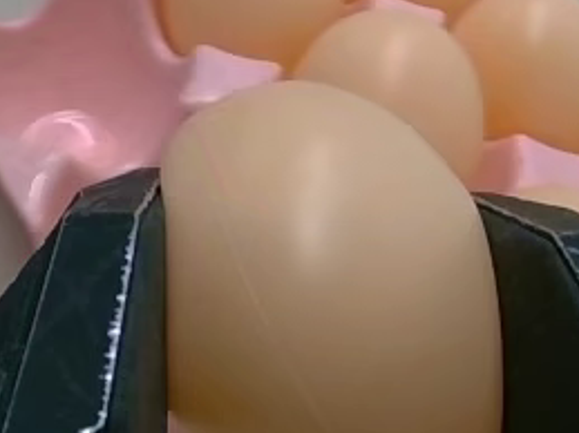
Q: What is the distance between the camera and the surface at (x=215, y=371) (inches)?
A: 3.3 in.
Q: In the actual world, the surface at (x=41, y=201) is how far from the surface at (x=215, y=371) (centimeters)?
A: 7.3 cm.
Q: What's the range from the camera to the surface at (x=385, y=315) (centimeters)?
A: 8.2 cm.
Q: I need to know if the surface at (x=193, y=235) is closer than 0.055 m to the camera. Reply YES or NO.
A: NO.
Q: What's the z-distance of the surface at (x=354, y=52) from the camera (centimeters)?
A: 16.2 cm.
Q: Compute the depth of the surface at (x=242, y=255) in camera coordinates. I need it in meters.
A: 0.084 m.
